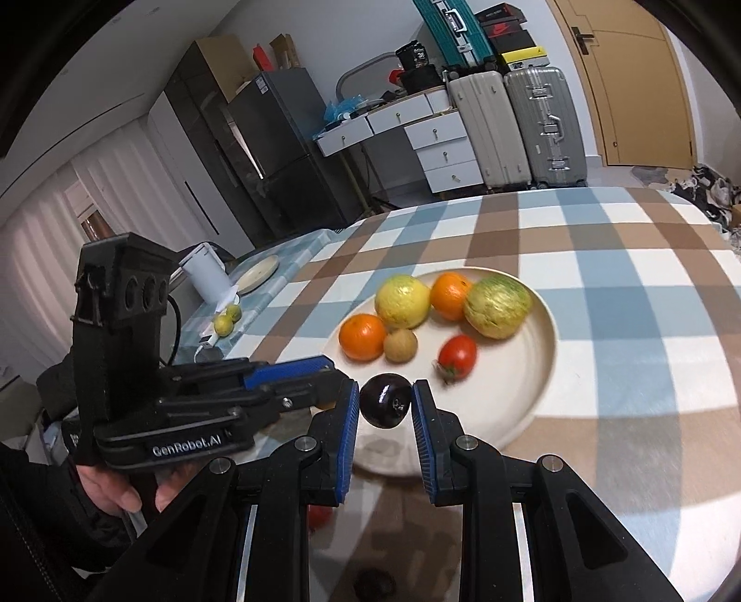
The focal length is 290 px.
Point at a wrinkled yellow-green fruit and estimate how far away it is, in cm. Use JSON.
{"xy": [498, 304], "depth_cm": 19.4}
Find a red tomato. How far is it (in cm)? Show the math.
Location: (456, 358)
Endpoints: (438, 369), (476, 347)
Size in pixels = sqrt((476 - 438)^2 + (369 - 347)^2) = 44 px
True size: about 3.2 cm
Depth = focal length * true size / size in pixels = 290 * 3.2 / 44 = 21.1 cm
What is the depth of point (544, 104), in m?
1.064
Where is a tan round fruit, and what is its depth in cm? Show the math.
Location: (399, 346)
Endpoints: (383, 346), (417, 346)
Size in pixels = 417 - 383 = 34 px
True size: about 2.8 cm
Depth = focal length * true size / size in pixels = 290 * 2.8 / 34 = 23.9 cm
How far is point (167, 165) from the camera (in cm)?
243.8
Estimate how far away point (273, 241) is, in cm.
292.4
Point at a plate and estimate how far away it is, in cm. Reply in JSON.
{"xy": [263, 268], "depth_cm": 93.5}
